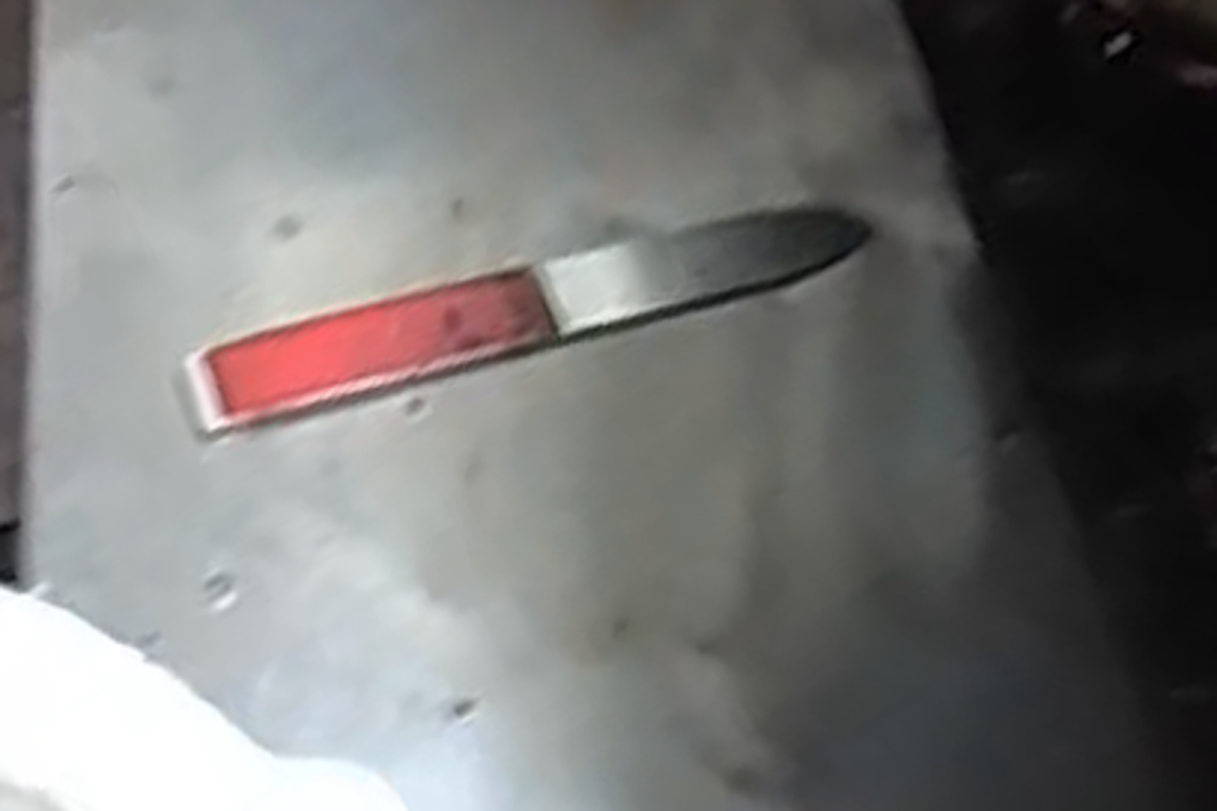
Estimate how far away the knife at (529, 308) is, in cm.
52.8
